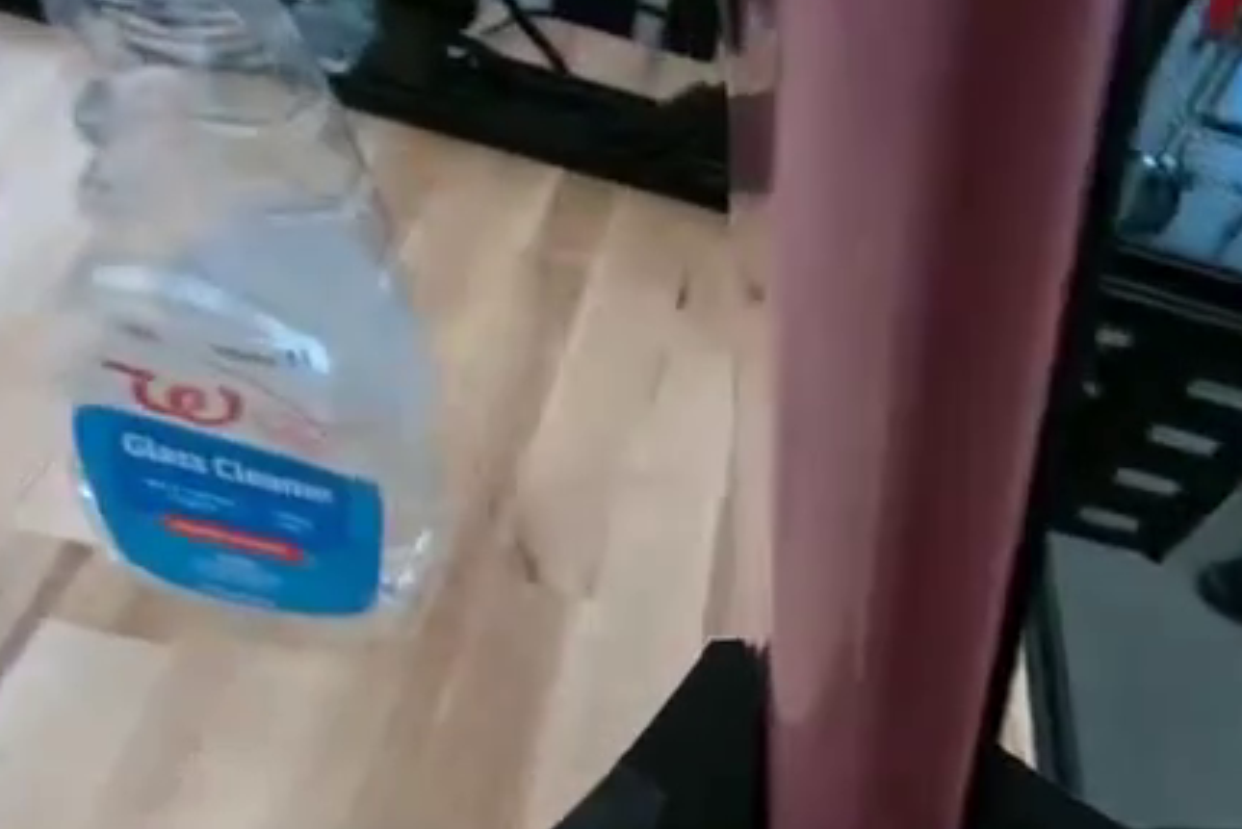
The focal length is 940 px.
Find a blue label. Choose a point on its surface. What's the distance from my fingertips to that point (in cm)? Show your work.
Where the fingertips would meet: at (796, 681), depth ~ 11.0 cm
Blue label: at (235, 521), depth ~ 29.3 cm
Ahead = object depth - fingertip depth = 29.3 - 11.0 = 18.3 cm
Right of the fingertips ~ -15.9 cm
Down from the fingertips ~ -1.8 cm
Distance = sqrt(ahead**2 + right**2 + down**2) = sqrt(18.3**2 + (-15.9)**2 + (-1.8)**2) = 24.3 cm
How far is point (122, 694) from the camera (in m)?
0.31
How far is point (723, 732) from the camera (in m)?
0.08
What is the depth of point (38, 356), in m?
0.39
